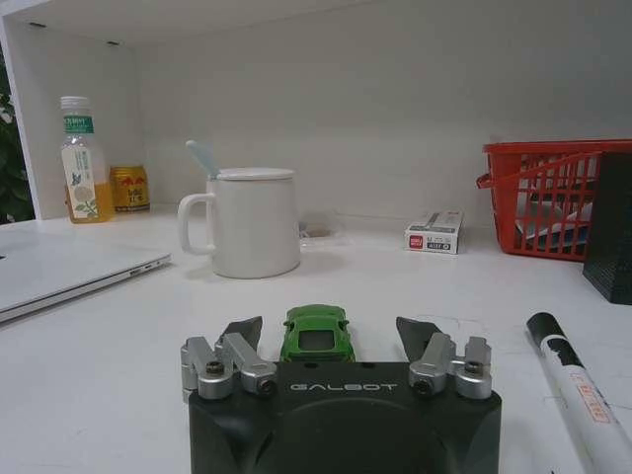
Question: What distance is the car at (317, 333) from the camera at?
Answer: 20.5 cm

Question: What distance is the white mug at (246, 222) from the camera at?
Answer: 34.3 cm

Question: What distance is the spot at pixel (115, 271) from the camera at?
Answer: 34.9 cm

Question: What distance is the spot at pixel (104, 236) from the camera at?
Answer: 55.1 cm

